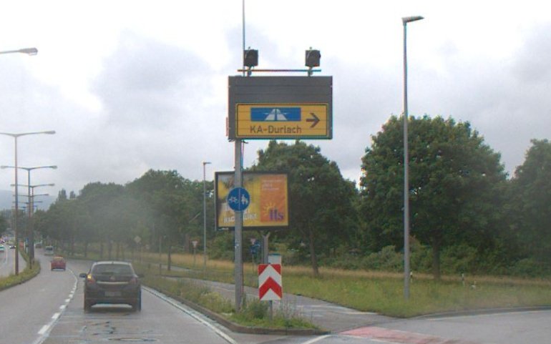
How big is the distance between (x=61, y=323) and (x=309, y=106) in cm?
815

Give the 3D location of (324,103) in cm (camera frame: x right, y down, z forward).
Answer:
(120, -163, 2938)

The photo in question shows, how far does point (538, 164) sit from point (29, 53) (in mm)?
43153

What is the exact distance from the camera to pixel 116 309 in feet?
106

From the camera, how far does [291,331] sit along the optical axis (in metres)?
24.7

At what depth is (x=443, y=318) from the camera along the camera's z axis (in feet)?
109

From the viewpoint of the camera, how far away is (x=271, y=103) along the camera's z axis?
2919 centimetres

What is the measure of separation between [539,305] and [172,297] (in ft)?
47.5

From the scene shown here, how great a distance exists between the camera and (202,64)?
28.7 metres

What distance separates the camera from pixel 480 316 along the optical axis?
35.6 m

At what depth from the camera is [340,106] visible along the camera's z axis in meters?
29.3

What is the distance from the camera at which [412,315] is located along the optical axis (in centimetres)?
3337

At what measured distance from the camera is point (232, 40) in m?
29.0

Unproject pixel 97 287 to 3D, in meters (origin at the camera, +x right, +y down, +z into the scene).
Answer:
(-5.07, 3.13, 32.66)

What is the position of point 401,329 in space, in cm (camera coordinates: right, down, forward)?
(297, 357, 2777)
